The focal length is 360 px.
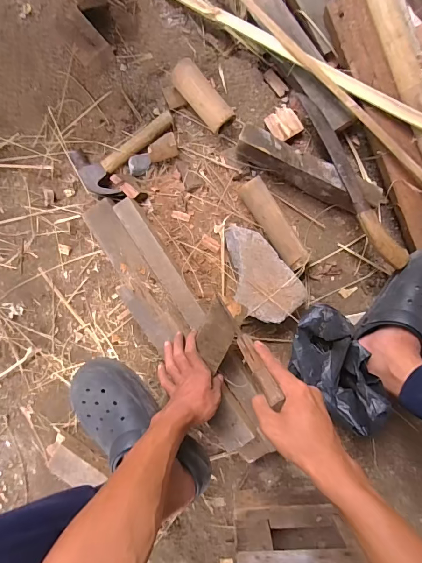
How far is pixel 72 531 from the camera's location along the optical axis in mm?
312

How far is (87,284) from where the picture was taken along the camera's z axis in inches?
28.10

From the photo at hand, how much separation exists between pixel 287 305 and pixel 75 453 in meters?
0.497

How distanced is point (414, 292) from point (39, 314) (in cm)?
70.5

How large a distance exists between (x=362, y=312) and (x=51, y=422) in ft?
2.193

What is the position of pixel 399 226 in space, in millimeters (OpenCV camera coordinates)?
(362, -106, 681)

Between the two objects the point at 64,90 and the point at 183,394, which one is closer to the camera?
the point at 183,394

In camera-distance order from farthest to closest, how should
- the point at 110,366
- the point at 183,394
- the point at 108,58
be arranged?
the point at 108,58 → the point at 110,366 → the point at 183,394

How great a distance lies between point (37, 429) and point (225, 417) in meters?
0.403

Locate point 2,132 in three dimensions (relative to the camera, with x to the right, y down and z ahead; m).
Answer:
(-0.415, -0.296, 0.707)

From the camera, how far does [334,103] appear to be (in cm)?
65.4

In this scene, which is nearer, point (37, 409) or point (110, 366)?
point (110, 366)

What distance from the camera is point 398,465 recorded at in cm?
70.0

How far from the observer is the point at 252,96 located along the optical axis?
69.5cm

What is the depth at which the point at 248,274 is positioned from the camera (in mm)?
633

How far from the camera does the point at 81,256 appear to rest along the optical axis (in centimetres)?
71.2

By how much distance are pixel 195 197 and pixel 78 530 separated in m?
0.555

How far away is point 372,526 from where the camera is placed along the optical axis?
320 millimetres

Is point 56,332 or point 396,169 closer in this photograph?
point 396,169

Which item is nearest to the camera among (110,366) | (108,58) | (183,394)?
(183,394)

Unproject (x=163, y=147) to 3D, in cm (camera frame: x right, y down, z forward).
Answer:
(-9.3, -25.9, 68.7)

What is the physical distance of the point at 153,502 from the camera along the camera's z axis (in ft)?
1.165

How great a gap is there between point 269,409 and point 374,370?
276mm
